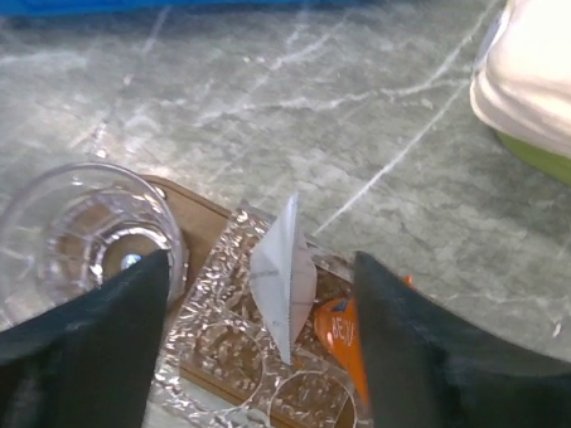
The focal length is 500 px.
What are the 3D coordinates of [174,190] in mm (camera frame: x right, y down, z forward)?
(-70, -15, 309)

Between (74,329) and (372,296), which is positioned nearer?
(74,329)

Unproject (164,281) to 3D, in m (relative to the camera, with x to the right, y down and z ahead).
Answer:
(-0.034, 0.019, 0.138)

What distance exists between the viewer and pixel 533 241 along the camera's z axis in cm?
33.9

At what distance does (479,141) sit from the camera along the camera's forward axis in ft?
1.141

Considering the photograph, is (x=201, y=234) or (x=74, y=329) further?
(x=201, y=234)

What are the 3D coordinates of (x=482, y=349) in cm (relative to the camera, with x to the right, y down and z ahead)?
(3.1, 2.1, 7.8)

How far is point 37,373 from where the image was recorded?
0.068m

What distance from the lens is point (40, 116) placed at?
1.121 ft

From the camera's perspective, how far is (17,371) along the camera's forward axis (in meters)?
0.064

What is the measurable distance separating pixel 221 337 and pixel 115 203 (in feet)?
0.323

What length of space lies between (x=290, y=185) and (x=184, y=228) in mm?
79

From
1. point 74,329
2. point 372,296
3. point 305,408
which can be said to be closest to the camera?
point 74,329

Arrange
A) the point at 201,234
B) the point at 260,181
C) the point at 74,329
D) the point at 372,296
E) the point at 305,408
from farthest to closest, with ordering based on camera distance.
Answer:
the point at 260,181 → the point at 201,234 → the point at 305,408 → the point at 372,296 → the point at 74,329

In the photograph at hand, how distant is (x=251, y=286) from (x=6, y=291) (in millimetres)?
109

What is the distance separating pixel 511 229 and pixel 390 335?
278 millimetres

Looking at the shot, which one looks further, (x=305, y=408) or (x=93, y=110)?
(x=93, y=110)

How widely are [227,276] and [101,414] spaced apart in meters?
0.132

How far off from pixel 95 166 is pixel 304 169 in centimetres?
15.9

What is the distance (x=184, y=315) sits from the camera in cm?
22.0

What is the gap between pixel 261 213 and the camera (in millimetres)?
232

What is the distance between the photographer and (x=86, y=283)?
0.931ft

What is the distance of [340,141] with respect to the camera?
34.5 cm
